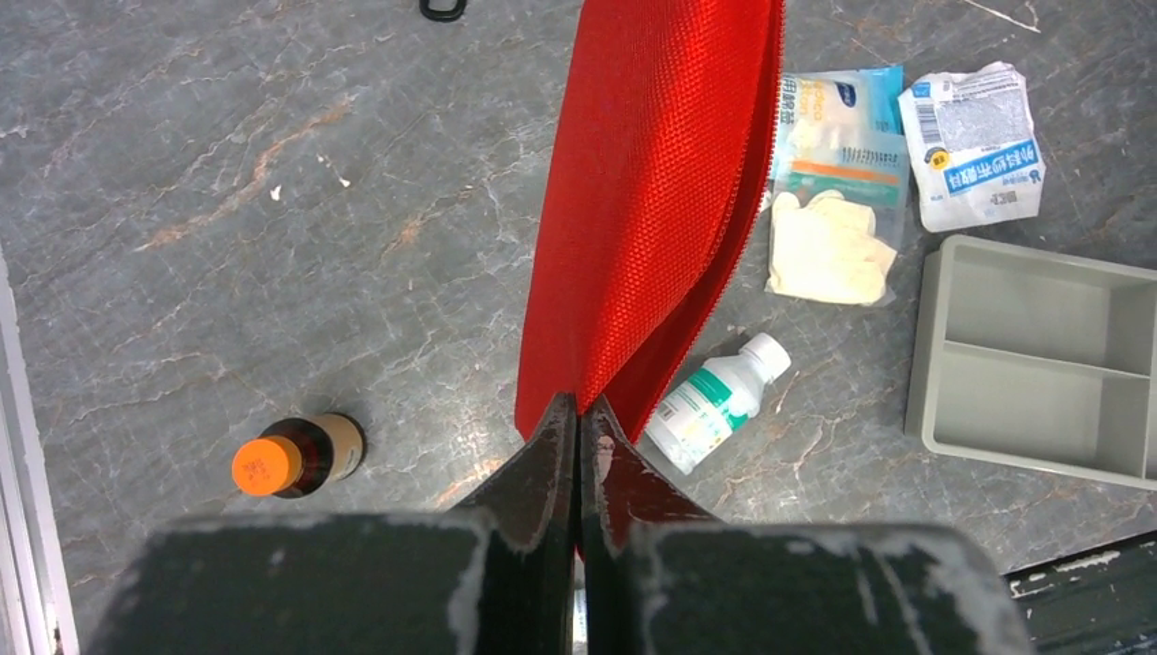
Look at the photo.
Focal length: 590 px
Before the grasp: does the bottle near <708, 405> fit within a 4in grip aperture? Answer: yes
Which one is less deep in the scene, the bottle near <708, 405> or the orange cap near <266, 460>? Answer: the orange cap
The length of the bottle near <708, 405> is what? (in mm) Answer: around 101mm
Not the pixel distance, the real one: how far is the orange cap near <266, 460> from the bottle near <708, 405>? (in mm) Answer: around 244mm
